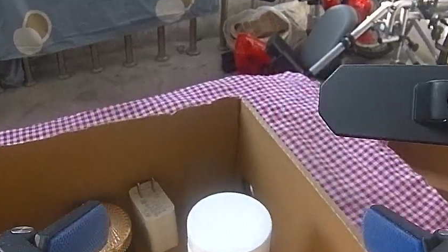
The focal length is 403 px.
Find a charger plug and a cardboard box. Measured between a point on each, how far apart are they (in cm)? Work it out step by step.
Charger plug: at (154, 214), depth ≈ 29.2 cm
Cardboard box: at (287, 155), depth ≈ 26.7 cm
Difference across the image ≈ 10.7 cm
Depth difference = 29.2 - 26.7 = 2.5 cm
Total distance = √(difference across the image² + depth difference²) = √(10.7² + 2.5²) = 11.0 cm
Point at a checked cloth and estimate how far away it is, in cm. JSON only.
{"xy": [346, 155], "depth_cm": 42.7}
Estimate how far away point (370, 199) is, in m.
0.374
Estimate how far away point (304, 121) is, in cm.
47.5
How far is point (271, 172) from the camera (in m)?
0.294
